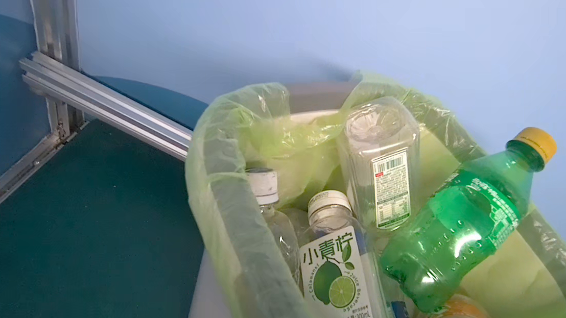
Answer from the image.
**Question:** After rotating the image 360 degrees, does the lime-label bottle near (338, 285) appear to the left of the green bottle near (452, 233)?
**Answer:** yes

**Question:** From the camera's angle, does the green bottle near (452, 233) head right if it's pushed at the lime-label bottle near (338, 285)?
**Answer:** no

